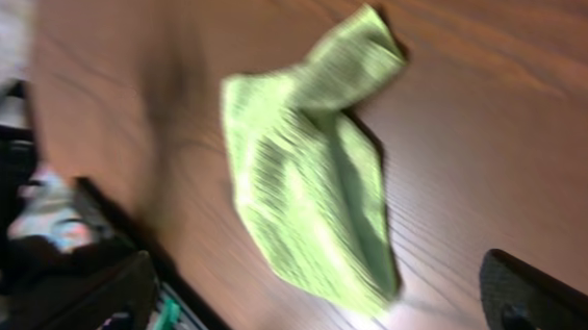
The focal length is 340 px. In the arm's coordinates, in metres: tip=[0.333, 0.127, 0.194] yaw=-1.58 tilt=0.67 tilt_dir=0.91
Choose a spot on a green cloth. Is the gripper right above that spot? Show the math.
Green cloth: pixel (304, 158)
Where the gripper would land: (451, 188)
Error right in the picture ≈ -0.119 m
Error up in the picture ≈ 0.022 m
Picture right, in the arm's axes = (cos(yaw), sin(yaw)) = (cos(-1.58), sin(-1.58)) = (-0.009, -1.000)
Picture up, in the arm's axes = (-sin(yaw), cos(yaw)) = (1.000, -0.009)
Move = error right * picture right + error up * picture up = -0.119 * (-0.009, -1.000) + 0.022 * (1.000, -0.009) = (0.023, 0.119) m
Target = tip + move = (0.333, 0.127) + (0.023, 0.119) = (0.356, 0.246) m
Distance to move = sqrt(0.023^2 + 0.119^2) = 0.121 m
Lined up (within 0.02 m)? 0.121 >= 0.02, so no
